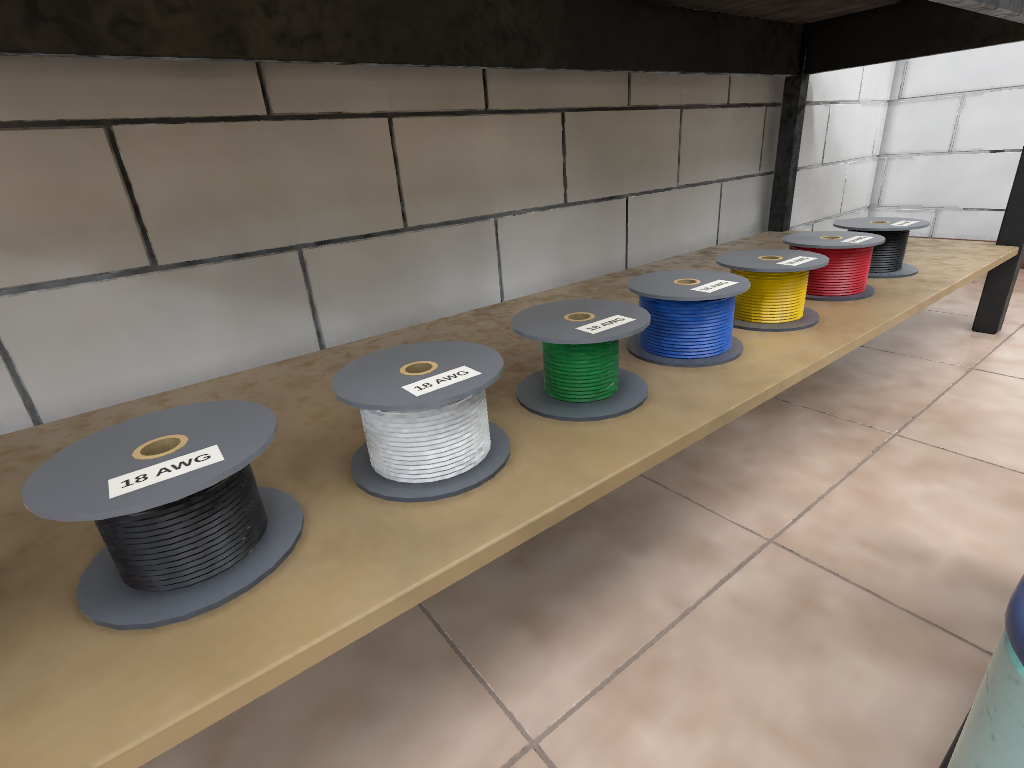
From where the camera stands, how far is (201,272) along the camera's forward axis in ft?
2.69

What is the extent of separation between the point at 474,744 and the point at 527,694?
0.07 meters

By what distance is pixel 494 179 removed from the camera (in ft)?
3.57

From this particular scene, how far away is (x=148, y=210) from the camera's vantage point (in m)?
0.76

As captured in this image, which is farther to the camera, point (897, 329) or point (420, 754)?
point (897, 329)

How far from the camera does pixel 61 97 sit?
672mm

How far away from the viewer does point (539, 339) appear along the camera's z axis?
59.1cm

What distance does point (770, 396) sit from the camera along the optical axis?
0.67 meters

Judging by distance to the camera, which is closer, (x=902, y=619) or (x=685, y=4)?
(x=902, y=619)

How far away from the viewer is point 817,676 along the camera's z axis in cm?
53.9

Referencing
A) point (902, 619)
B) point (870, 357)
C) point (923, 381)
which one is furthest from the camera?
point (870, 357)

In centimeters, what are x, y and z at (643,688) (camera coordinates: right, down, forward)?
(13.4, 31.1, 54.1)

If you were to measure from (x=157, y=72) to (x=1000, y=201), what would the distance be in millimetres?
2525

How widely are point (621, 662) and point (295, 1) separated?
94.7 centimetres

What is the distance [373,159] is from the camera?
0.93 m

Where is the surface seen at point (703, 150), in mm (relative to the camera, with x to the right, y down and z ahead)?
(529, -644, 1461)

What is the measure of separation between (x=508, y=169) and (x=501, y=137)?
0.06 metres

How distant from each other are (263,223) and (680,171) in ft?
3.53

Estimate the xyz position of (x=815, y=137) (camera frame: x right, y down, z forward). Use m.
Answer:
(1.032, -0.838, 1.800)

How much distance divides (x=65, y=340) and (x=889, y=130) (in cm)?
267.2

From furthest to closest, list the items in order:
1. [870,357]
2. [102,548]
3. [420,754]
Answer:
[870,357] → [420,754] → [102,548]

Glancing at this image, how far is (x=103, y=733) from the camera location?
1.005 ft

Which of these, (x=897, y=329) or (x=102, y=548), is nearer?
(x=102, y=548)
